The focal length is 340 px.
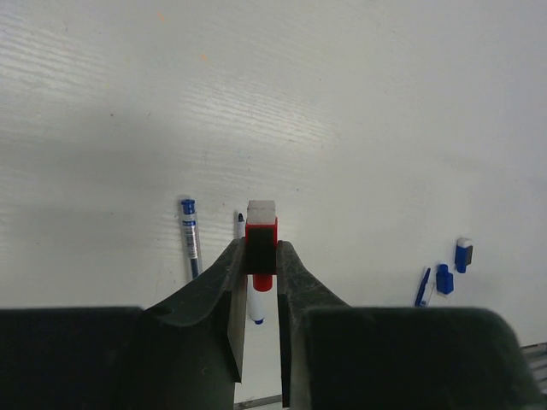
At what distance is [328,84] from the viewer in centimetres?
23.8

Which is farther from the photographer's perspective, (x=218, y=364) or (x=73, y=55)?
(x=73, y=55)

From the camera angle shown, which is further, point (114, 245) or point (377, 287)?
point (377, 287)

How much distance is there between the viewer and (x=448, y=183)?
333 millimetres

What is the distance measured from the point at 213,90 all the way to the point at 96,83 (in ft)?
0.205

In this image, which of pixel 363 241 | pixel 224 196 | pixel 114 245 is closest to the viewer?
pixel 114 245

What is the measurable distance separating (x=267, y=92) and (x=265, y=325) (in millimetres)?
174

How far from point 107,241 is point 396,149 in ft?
0.762

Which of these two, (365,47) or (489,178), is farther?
(489,178)

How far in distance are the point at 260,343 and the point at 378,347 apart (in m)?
0.252

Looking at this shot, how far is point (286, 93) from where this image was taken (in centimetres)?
22.3

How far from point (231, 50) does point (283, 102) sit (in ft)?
0.153

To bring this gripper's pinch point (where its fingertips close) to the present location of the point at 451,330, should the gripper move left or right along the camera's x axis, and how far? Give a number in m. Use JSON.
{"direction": "right", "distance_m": 0.023}

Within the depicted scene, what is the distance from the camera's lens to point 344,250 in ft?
0.934

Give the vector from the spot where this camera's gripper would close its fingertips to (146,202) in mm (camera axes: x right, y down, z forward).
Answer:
(-70, -20, 47)

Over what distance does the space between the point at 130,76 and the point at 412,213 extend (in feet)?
0.856

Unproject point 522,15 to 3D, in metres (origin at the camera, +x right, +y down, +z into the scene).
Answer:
(0.242, -0.191, 0.326)

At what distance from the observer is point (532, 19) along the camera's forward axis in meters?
0.335

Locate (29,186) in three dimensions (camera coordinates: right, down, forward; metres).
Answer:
(-0.124, -0.012, 0.166)

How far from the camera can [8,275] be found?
0.560ft

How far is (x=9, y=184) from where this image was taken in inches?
6.38

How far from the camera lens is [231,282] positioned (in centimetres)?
9.4

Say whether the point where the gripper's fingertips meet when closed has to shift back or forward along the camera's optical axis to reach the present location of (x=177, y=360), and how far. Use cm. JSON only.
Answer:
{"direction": "back", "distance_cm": 9.8}

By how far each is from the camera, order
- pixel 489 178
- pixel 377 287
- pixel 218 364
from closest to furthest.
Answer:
pixel 218 364 < pixel 377 287 < pixel 489 178

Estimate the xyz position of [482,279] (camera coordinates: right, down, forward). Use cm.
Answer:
(25.8, 8.8, 41.4)

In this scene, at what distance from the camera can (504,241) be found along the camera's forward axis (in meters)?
0.419

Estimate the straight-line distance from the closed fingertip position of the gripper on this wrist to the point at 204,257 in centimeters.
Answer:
8.6
